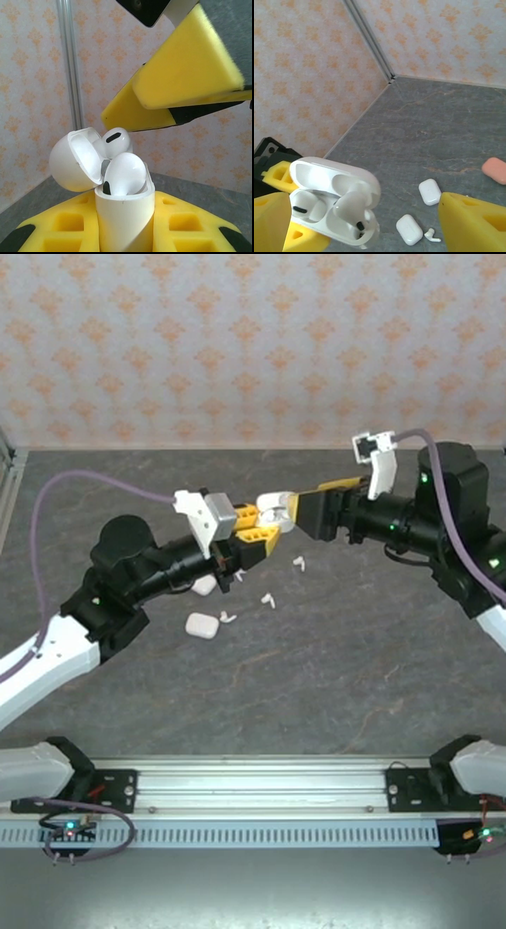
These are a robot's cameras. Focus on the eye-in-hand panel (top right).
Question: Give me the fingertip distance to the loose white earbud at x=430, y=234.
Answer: 40.6 cm

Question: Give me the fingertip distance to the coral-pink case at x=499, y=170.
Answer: 43.9 cm

